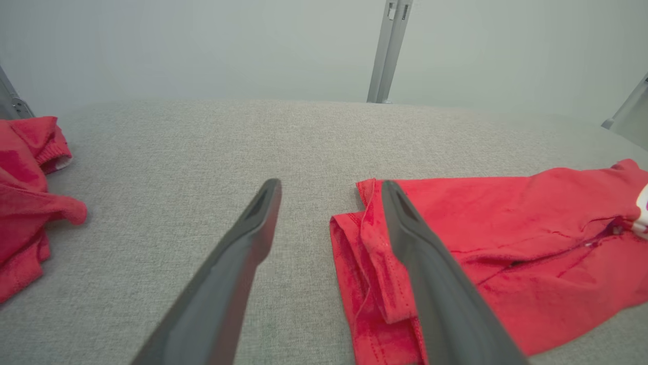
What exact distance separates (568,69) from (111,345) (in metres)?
1.214

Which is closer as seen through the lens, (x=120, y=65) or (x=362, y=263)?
(x=362, y=263)

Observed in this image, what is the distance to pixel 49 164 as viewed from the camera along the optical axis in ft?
0.773

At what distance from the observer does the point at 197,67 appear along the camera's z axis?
2.091 feet

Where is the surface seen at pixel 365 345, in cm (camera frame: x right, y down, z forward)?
(2.6, 10.1, 15.5)

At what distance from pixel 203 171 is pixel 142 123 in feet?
0.491

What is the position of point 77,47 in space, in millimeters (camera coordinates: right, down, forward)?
(-601, -328, 563)

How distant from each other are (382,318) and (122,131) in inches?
14.05

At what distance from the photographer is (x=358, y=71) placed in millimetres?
700

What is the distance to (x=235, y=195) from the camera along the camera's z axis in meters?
0.235

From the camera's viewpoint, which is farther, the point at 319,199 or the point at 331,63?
the point at 331,63

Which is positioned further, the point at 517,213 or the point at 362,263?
the point at 517,213

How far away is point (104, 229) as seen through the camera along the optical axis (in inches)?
7.84

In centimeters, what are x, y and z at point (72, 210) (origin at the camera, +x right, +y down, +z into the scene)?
(-19.4, 2.2, 18.4)

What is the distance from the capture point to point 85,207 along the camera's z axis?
200mm

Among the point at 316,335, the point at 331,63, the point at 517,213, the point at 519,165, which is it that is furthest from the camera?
the point at 331,63

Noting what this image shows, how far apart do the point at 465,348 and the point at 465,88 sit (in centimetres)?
90.4

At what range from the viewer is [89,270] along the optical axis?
0.175 m

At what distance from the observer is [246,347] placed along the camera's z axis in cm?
15.5

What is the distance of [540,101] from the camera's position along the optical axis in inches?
33.07

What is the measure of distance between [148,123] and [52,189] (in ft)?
0.431

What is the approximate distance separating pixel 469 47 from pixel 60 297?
0.931 m

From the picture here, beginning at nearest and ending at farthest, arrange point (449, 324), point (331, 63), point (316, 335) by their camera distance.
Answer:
point (449, 324)
point (316, 335)
point (331, 63)
